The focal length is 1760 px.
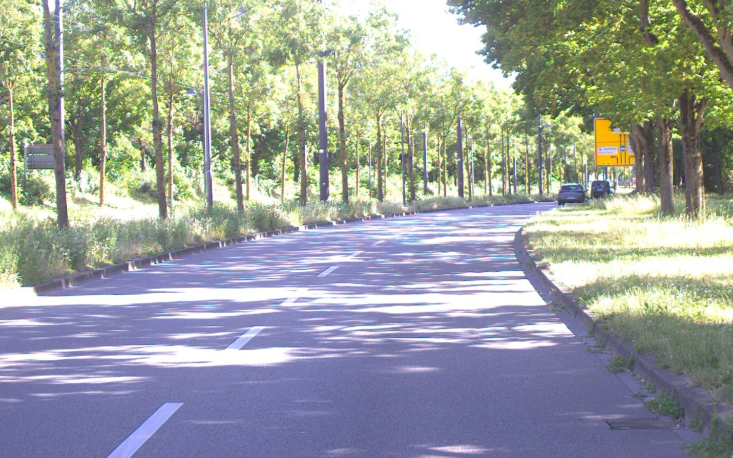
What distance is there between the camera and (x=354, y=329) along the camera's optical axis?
17.6 metres

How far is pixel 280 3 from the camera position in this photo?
4911 cm

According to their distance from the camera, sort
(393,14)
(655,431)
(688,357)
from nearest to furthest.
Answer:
(655,431) < (688,357) < (393,14)

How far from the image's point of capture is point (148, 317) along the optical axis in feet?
62.3

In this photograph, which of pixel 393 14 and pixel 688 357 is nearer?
pixel 688 357

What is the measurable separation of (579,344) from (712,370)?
4.13 meters

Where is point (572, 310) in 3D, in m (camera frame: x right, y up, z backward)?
(2.34, -0.92, -19.87)

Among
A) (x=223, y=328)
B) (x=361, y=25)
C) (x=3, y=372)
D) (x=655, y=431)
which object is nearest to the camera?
(x=655, y=431)

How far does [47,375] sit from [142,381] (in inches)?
37.8

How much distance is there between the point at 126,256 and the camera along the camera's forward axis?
28772 mm

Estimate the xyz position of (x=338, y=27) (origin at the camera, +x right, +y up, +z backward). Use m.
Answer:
(-0.90, 6.53, -57.18)

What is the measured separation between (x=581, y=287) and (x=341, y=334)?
527 centimetres

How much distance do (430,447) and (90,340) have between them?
7.06 metres

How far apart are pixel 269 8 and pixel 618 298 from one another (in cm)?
3052

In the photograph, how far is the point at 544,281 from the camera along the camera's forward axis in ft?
82.6

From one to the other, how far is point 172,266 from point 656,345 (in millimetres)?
16623

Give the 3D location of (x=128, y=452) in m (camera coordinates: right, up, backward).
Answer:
(-1.31, -1.22, -9.72)

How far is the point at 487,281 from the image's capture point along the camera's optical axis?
25448 mm

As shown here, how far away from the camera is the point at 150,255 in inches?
1183

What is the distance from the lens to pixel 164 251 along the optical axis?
103 feet

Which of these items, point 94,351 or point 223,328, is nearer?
point 94,351

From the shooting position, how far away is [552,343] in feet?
52.5

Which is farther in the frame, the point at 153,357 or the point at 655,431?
the point at 153,357
